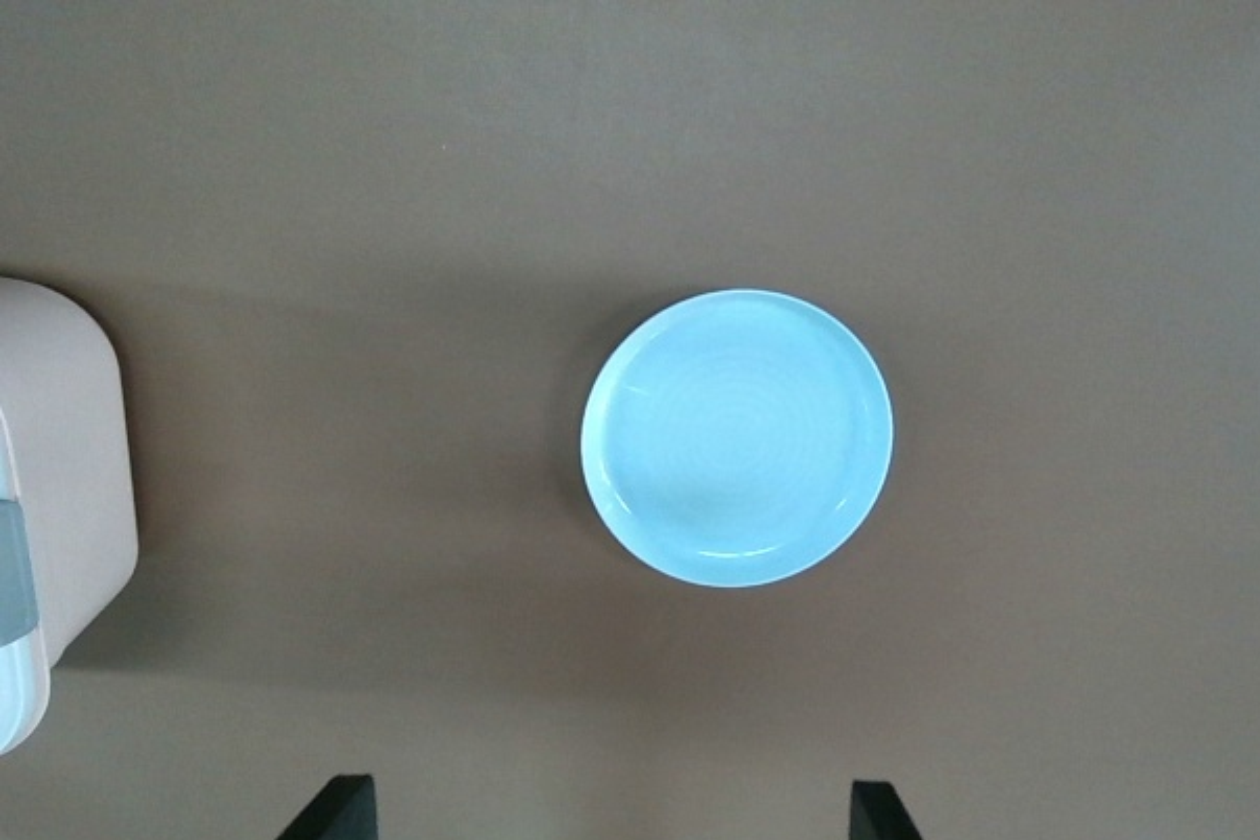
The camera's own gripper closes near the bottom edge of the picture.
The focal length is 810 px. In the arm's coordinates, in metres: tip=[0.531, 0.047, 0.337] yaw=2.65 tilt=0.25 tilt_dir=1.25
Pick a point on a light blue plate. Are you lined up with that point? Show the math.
Light blue plate: at (738, 437)
Spot straight below the gripper: (623, 403)
Error right in the picture ≈ 0.068 m
Error up in the picture ≈ -0.024 m
Picture right, in the arm's axes = (cos(yaw), sin(yaw)) = (cos(2.65), sin(2.65)) = (-0.882, 0.472)
Picture up, in the arm's axes = (-sin(yaw), cos(yaw)) = (-0.472, -0.882)
Move = error right × picture right + error up × picture up = 0.068 × (-0.882, 0.472) + (-0.024) × (-0.472, -0.882) = (-0.049, 0.053) m
Goal = tip + move = (0.531, 0.047) + (-0.049, 0.053) = (0.482, 0.100) m
Length of the move = √((-0.049)² + 0.053²) = 0.072 m
Lined up (within 0.02 m)? 0.072 ≥ 0.02, so no
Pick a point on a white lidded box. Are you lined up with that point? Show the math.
White lidded box: at (53, 523)
Spot straight below the gripper: (623, 403)
Error right in the picture ≈ -0.277 m
Error up in the picture ≈ -0.028 m
Picture right, in the arm's axes = (cos(yaw), sin(yaw)) = (cos(2.65), sin(2.65)) = (-0.882, 0.472)
Picture up, in the arm's axes = (-sin(yaw), cos(yaw)) = (-0.472, -0.882)
Move = error right × picture right + error up × picture up = -0.277 × (-0.882, 0.472) + (-0.028) × (-0.472, -0.882) = (0.258, -0.106) m
Goal = tip + move = (0.531, 0.047) + (0.258, -0.106) = (0.789, -0.059) m
Length of the move = √(0.258² + (-0.106)²) = 0.279 m
Lined up (within 0.02 m)? 0.279 ≥ 0.02, so no
